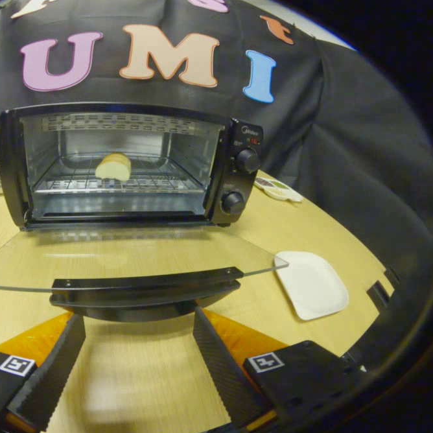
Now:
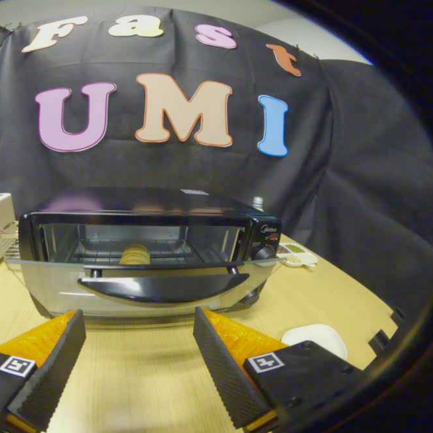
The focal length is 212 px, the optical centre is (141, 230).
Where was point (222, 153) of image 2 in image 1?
[206, 92]
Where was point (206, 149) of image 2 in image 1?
[190, 88]
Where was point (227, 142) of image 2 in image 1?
[212, 83]
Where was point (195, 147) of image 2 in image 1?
[179, 86]
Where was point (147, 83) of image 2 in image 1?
[134, 31]
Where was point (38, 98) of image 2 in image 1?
[24, 49]
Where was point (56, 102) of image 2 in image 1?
[42, 51]
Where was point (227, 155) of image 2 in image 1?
[211, 94]
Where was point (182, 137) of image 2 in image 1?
[166, 75]
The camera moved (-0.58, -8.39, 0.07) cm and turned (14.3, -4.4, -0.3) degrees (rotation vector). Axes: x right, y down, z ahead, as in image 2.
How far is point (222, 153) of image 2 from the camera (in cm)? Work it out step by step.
Match in image 1: (206, 92)
Lens distortion: too large to triangulate
Estimated depth ≈ 66.9 cm
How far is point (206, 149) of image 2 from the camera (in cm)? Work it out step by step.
Match in image 1: (190, 88)
Lens distortion: too large to triangulate
Estimated depth ≈ 66.1 cm
